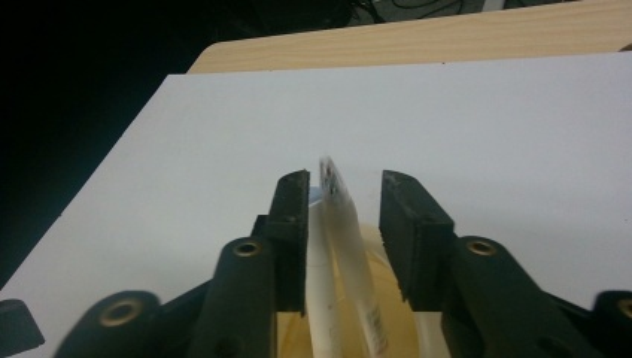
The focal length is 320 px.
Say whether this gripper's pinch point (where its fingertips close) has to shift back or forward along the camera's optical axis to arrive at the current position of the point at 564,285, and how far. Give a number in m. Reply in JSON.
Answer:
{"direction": "forward", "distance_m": 0.054}

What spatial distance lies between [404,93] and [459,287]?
0.244m

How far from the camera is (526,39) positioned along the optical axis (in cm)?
28.7

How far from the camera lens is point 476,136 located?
9.19 inches

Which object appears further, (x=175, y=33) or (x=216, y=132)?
(x=175, y=33)

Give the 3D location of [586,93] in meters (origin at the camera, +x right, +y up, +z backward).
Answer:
(0.184, 0.059, -0.218)

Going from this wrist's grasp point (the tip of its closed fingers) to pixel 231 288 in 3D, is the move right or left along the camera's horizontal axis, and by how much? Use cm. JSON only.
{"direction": "left", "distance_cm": 2.4}

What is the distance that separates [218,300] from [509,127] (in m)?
0.237

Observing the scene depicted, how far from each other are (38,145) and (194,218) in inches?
37.81

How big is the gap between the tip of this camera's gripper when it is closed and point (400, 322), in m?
0.110

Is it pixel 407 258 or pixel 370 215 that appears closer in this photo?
pixel 407 258

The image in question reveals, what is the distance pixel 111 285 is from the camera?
0.289 meters

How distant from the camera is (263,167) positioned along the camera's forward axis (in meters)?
0.300

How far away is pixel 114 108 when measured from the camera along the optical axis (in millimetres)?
1123

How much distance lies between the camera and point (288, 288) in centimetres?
7.4

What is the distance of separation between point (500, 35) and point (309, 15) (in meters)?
1.264

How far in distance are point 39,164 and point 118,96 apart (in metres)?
0.336

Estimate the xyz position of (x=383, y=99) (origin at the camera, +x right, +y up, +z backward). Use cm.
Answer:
(6.2, 7.2, -28.9)

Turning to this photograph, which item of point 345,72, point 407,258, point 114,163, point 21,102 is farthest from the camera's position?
point 21,102

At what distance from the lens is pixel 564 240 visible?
177mm

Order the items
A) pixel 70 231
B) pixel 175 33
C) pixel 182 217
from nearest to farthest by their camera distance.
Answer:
1. pixel 182 217
2. pixel 70 231
3. pixel 175 33

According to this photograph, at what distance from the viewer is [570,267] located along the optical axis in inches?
6.68

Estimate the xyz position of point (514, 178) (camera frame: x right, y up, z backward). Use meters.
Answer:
(0.128, 0.001, -0.206)

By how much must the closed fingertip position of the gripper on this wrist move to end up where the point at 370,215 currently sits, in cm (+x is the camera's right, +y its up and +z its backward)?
(3.1, -1.8, -12.0)

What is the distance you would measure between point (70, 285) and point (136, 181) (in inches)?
4.66

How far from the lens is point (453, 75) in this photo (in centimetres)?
27.3

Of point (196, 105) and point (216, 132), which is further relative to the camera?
point (196, 105)
